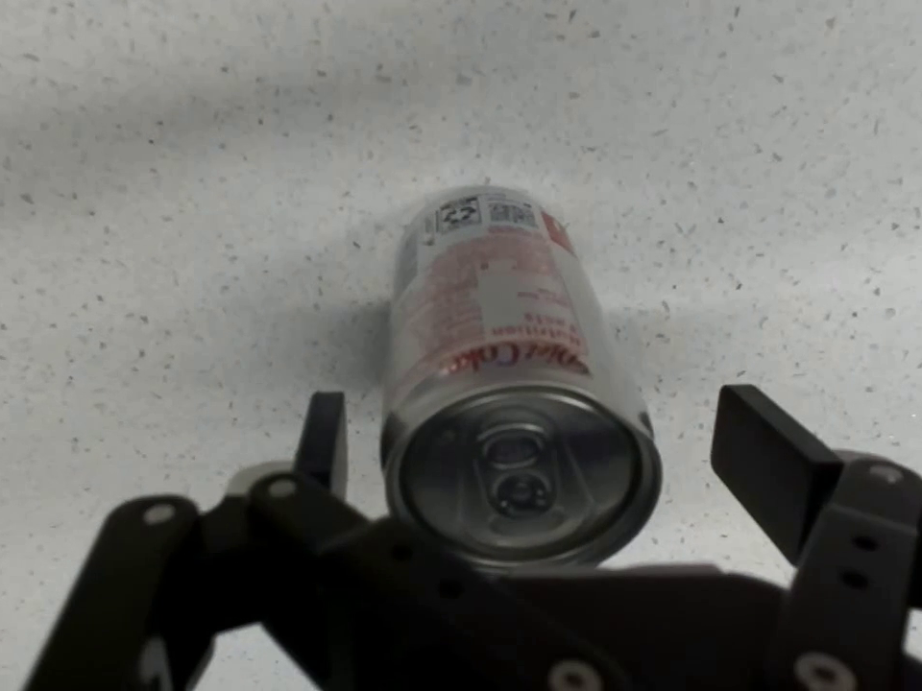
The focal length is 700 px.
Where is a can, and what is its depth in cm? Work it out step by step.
Location: (520, 454)
Endpoints: (384, 385), (626, 368)
Span in the image = sqrt((626 - 384)^2 + (385 - 368)^2) = 243 px
Real span ≈ 5.0 cm
Distance from the camera = focal length * real span / span in the image = 700 * 5.0 / 243 = 14.4 cm
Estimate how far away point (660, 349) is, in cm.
24.3
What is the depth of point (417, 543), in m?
0.093
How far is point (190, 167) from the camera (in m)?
0.214
